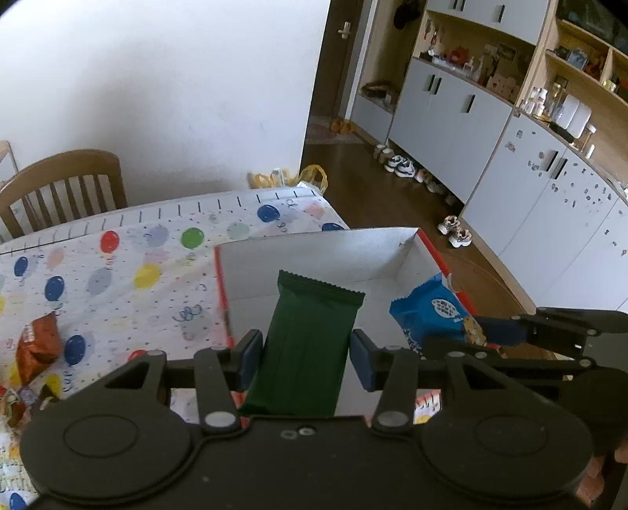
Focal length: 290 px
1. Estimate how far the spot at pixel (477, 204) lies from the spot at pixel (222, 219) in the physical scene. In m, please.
1.79
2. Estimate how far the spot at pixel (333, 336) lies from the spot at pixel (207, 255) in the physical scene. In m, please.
0.34
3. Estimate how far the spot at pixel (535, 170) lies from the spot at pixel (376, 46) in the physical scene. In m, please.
1.93
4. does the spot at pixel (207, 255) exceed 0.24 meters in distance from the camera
yes
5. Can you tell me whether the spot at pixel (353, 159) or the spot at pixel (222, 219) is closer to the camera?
spot at pixel (222, 219)
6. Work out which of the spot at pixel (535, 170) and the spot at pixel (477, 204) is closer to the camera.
spot at pixel (535, 170)
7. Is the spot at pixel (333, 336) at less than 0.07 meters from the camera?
no
